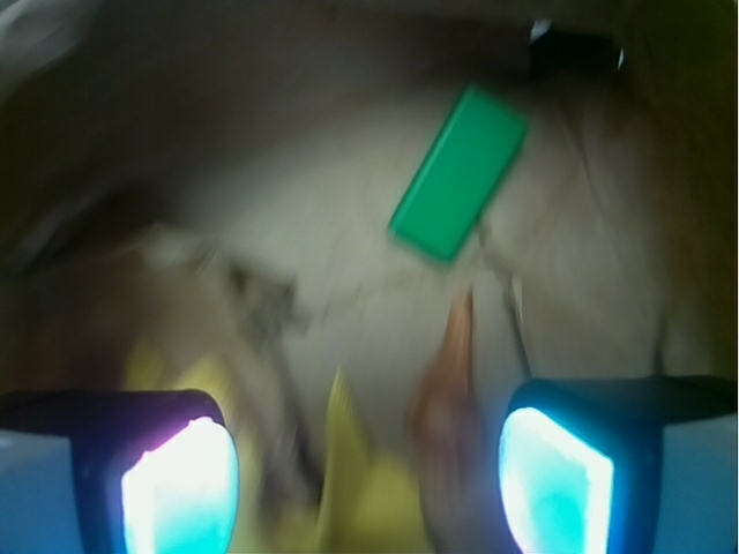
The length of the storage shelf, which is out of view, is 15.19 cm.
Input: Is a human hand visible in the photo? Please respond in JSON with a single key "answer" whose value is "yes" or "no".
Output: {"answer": "no"}
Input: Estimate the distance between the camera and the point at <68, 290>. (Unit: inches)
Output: 6.1
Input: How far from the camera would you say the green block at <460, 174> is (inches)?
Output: 6.2
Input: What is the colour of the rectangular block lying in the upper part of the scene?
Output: Green
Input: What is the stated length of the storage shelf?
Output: 15.19 cm
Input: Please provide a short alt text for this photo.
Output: A blurred gripper view of a dim surface with a rectangular block and several less distinct objects between two glowing fingertips.
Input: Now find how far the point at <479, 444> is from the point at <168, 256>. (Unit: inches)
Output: 6.1
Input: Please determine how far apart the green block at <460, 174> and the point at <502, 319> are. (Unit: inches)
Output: 2.5
